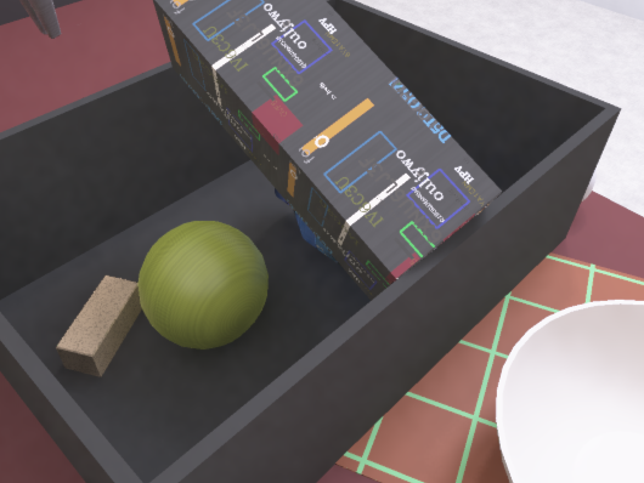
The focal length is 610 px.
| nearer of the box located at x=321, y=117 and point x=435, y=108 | box located at x=321, y=117 |
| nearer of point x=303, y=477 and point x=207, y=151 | point x=303, y=477 |
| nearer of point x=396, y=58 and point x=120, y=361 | point x=120, y=361 |
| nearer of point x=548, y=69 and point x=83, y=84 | point x=83, y=84 |
